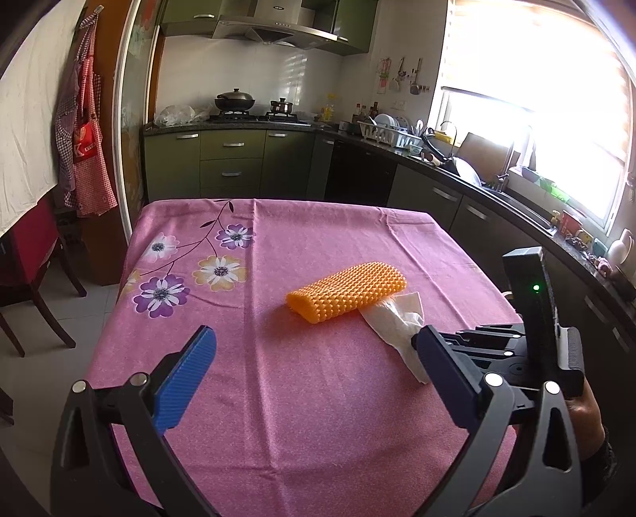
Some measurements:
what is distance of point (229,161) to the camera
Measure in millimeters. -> Roughly 1556 millimeters from the viewpoint.
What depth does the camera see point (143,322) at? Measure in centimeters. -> Point (143,322) sits about 21.0 centimeters away.
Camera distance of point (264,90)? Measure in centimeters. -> 175.8 centimeters or so.
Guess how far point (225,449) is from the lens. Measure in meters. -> Depth: 0.134 meters.
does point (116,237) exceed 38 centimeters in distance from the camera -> yep
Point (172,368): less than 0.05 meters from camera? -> nope
